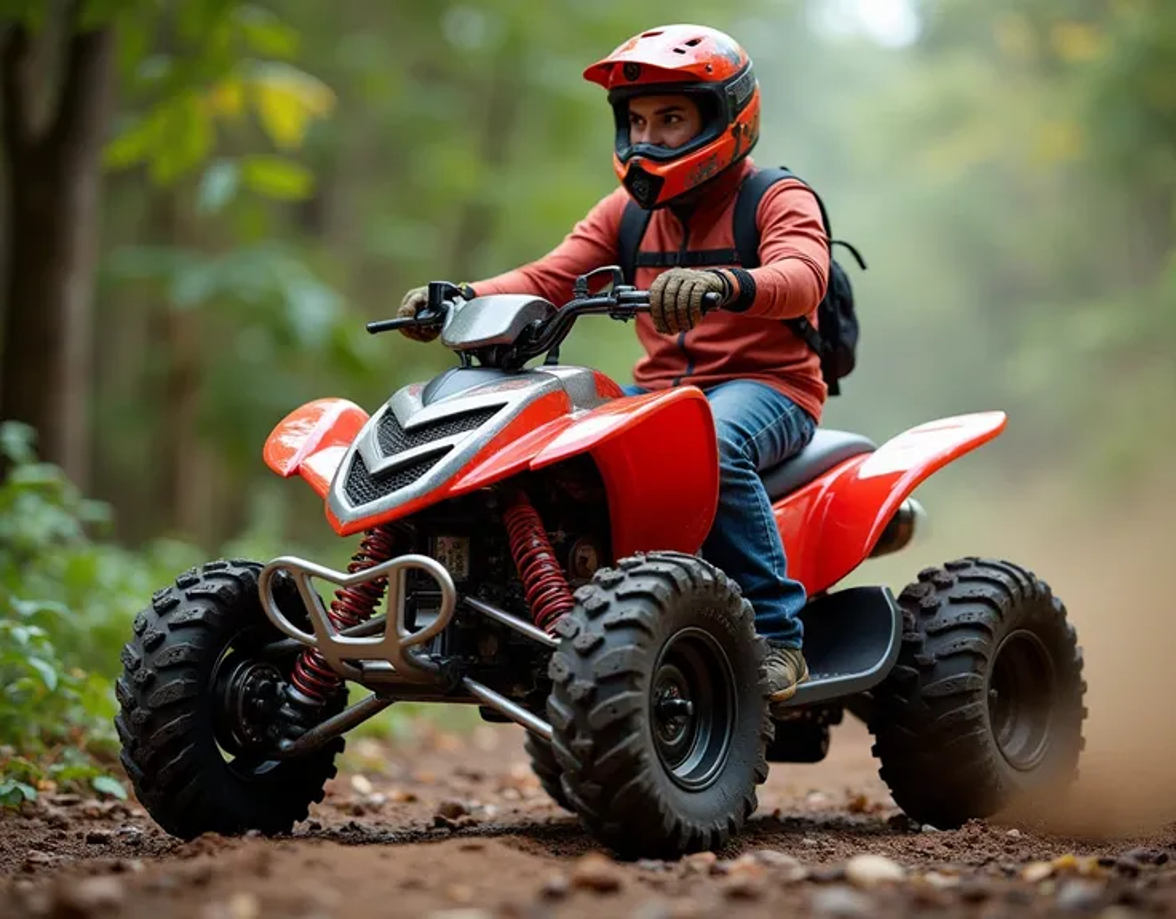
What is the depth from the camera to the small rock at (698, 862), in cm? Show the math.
Opposite edges: (683, 860), (717, 860)
Real size parallel to the image plane ≈ 9.3 cm
Size in pixels = 717 − 683 = 34 px
Focal length ≈ 3010 px
Distance = focal length × real size / size in pixels = 3010 × 9.3 / 34 = 823.3 cm
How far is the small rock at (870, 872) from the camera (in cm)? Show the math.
Opposite edges: (844, 875), (900, 864)
Real size parallel to the image plane ≈ 13.8 cm
Size in pixels = √((900 − 844)² + (875 − 864)²) = 57 px
Distance = focal length × real size / size in pixels = 3010 × 13.8 / 57 = 728.7 cm
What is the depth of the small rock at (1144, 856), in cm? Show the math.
Opposite edges: (1123, 853), (1168, 860)
Real size parallel to the image plane ≈ 12.4 cm
Size in pixels = √((1168 − 1123)² + (860 − 853)²) = 46 px
Distance = focal length × real size / size in pixels = 3010 × 12.4 / 46 = 811.4 cm
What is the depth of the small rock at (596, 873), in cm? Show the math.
Opposite edges: (569, 877), (623, 877)
Real size parallel to the image plane ≈ 12.3 cm
Size in pixels = 623 − 569 = 54 px
Distance = focal length × real size / size in pixels = 3010 × 12.3 / 54 = 685.6 cm
